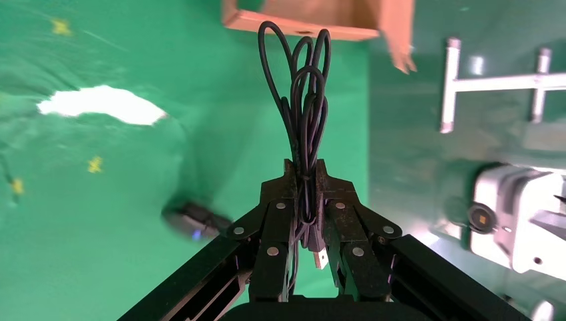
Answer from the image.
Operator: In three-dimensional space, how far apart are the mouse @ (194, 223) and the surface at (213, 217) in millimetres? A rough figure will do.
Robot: The estimated distance from the surface at (213, 217) to the mouse @ (194, 223) is 23 mm.
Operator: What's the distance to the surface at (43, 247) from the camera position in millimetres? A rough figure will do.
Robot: The surface at (43, 247) appears at a camera distance of 278 mm.
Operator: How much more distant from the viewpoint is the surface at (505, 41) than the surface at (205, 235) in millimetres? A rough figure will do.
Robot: The range offset of the surface at (505, 41) beyond the surface at (205, 235) is 1407 mm.
